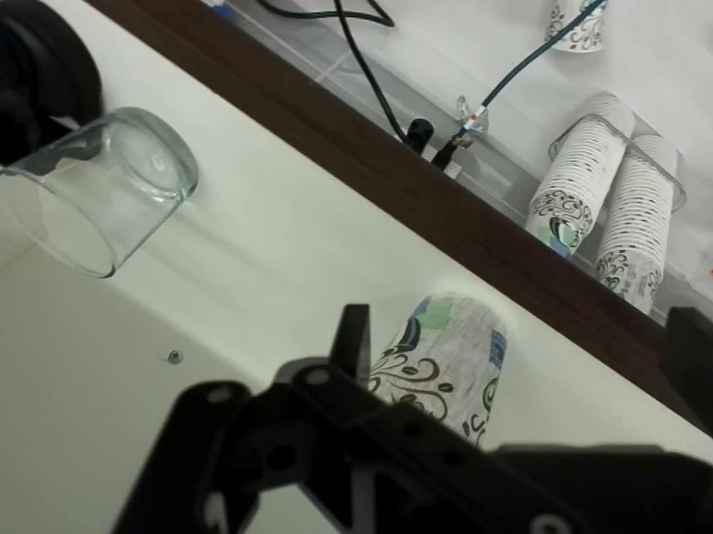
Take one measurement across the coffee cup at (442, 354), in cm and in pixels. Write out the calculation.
Actual size ≈ 6.3 cm
Edge pixels: (398, 333), (498, 382)
Size in pixels = √((498 − 398)² + (382 − 333)²) = 111 px
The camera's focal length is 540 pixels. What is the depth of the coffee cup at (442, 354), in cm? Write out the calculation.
Distance = focal length × actual size ÷ size in pixels = 540 × 6.3 ÷ 111 = 30.6 cm
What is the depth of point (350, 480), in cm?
9.9
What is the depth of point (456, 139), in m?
0.770
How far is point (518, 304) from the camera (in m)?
0.322
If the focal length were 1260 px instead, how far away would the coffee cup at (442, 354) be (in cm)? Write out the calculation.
Distance = focal length × actual size ÷ size in pixels = 1260 × 6.3 ÷ 111 = 71.5 cm
